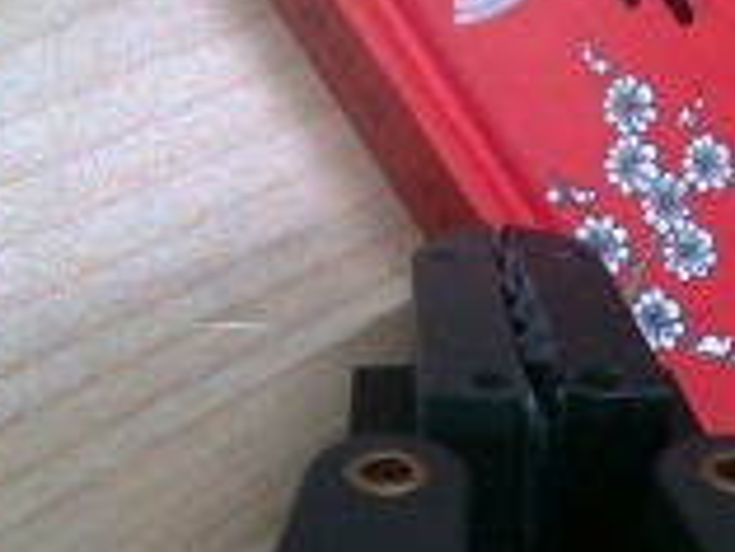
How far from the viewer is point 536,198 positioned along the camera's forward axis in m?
0.098

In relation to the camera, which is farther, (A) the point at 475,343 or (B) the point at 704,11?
(B) the point at 704,11

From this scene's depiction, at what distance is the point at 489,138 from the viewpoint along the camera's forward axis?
0.098 metres

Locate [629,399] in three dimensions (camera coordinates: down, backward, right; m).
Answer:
(0.009, -0.071, 0.018)

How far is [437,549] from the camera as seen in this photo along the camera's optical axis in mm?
60

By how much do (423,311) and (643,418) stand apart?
2.1cm

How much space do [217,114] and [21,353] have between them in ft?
0.100

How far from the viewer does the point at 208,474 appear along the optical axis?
0.302 ft

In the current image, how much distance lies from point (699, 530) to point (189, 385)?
0.049 meters

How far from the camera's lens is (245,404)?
0.095 meters

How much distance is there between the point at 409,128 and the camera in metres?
0.095

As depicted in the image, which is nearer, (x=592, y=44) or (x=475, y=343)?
(x=475, y=343)

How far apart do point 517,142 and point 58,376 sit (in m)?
0.048

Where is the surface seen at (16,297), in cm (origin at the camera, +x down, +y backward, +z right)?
(0.2, -8.9, -3.1)

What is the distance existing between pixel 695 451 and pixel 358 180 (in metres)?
0.045

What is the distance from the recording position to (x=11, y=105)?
0.308ft

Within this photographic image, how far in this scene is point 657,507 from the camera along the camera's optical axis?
0.067 m

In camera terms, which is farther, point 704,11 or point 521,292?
point 704,11

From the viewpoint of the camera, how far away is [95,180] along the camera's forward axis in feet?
0.311

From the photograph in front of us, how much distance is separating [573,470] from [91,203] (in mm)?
50

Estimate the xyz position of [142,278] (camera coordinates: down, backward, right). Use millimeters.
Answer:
(0, -94, -21)
